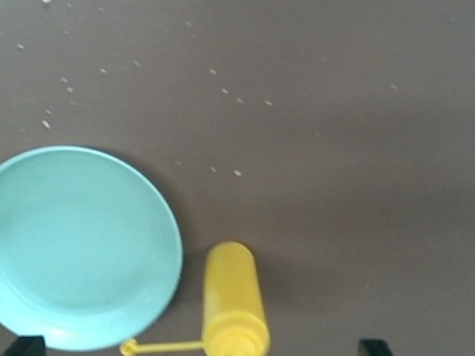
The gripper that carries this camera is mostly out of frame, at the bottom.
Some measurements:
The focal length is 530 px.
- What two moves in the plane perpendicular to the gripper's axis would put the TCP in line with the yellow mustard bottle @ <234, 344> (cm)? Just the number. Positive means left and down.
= -0.7, +9.3
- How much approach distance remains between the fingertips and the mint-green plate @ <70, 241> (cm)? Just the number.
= 33.2
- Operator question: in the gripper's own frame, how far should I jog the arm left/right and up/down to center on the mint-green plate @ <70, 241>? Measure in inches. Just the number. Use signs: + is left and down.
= +5.9, +2.3
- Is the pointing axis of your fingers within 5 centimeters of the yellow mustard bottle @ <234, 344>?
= no
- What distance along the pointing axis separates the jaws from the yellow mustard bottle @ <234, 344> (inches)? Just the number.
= 7.7
